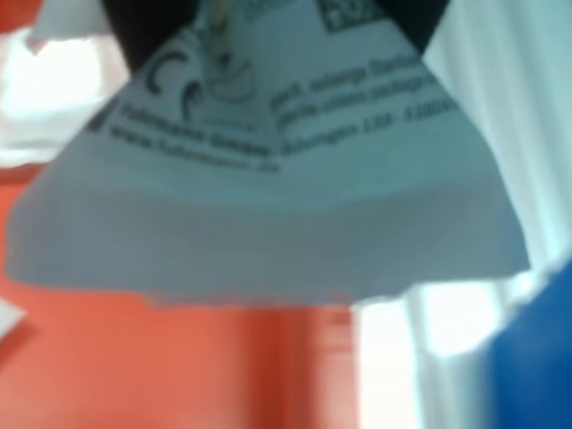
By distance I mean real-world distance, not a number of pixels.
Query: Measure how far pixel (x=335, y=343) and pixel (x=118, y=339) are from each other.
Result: 10.9 cm.
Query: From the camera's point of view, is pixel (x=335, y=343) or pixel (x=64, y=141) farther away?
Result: Pixel (x=64, y=141).
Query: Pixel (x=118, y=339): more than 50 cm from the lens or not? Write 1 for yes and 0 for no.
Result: 0
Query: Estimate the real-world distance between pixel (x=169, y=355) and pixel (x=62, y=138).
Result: 10.3 cm.
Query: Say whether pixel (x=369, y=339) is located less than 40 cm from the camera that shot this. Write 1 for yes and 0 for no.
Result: 1
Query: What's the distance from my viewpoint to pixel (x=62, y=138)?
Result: 31.6 cm.
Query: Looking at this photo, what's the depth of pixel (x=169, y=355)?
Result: 29.9 cm.
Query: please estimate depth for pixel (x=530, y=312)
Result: 28.7 cm.
